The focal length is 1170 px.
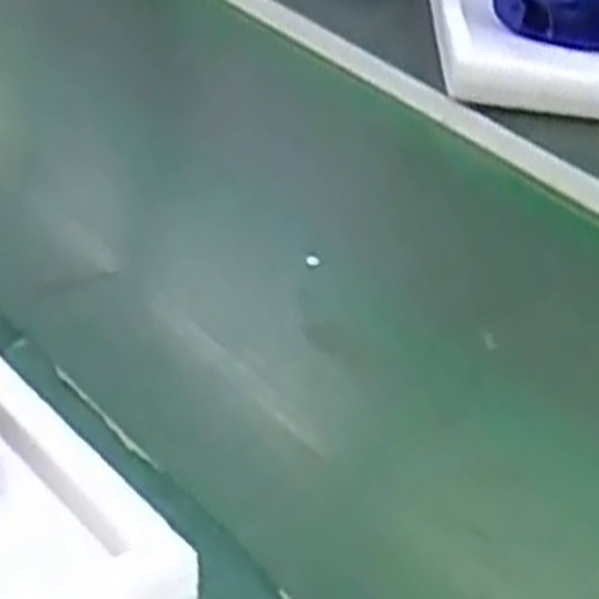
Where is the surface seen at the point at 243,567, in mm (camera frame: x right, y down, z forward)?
(-30, 141, 615)

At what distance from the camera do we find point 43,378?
0.750m

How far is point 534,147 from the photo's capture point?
119.0 cm

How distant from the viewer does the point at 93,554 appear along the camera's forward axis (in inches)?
22.47

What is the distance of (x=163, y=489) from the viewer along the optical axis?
2.241 feet

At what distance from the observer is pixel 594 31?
1325 millimetres

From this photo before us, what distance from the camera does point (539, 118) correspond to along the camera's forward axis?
1233mm

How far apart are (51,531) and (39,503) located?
0.82 inches

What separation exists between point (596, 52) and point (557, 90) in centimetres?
17.5

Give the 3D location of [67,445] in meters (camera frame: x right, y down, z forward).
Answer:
(-0.128, 0.080, 0.642)

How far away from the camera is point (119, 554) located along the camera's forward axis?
0.571 meters

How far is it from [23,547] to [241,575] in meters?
0.113

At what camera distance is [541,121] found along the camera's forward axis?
1235 mm

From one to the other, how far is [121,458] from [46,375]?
0.296 ft

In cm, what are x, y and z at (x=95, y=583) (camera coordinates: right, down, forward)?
(-9.7, 13.5, 55.6)

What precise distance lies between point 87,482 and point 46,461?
1.03 inches

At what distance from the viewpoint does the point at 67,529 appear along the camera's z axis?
591mm
